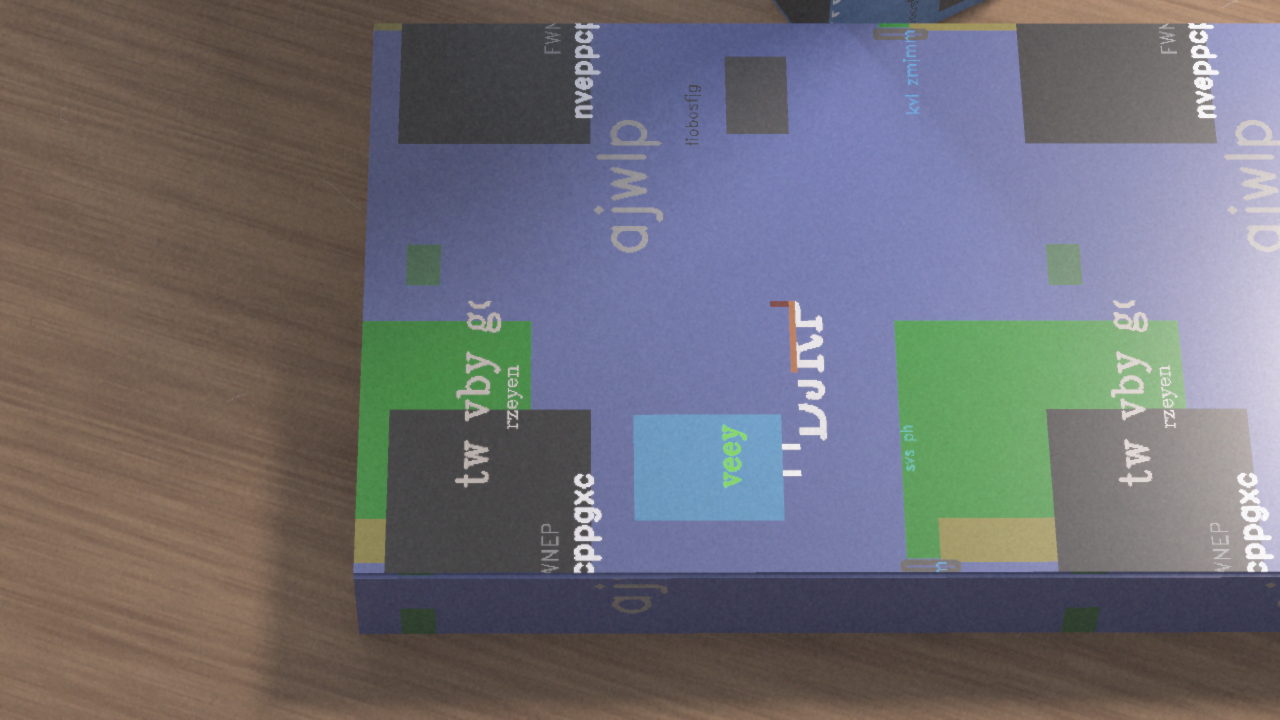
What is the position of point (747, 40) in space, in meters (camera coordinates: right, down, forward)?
(0.027, -0.082, 0.991)

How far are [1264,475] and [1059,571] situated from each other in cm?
5.7

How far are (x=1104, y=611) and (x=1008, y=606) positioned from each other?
0.023 meters

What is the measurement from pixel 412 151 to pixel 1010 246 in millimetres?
151

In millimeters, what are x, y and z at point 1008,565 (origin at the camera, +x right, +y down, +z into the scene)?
(86, 48, 906)

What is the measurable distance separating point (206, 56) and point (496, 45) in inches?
3.29

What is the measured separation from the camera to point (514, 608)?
3.005 feet

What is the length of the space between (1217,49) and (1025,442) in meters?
0.131

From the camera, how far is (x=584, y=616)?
0.919 m

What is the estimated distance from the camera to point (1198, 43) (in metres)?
0.992

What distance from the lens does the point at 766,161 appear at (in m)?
0.970

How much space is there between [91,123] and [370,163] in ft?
0.283

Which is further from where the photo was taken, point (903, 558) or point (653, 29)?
point (653, 29)

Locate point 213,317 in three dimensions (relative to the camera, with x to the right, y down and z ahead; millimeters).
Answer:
(-107, -11, 975)

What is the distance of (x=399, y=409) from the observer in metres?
0.928

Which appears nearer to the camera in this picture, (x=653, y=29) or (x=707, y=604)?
(x=707, y=604)

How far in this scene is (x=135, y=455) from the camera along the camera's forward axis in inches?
37.49

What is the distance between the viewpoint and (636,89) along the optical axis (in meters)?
0.982

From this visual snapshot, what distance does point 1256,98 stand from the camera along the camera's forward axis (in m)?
0.982

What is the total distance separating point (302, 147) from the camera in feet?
3.295
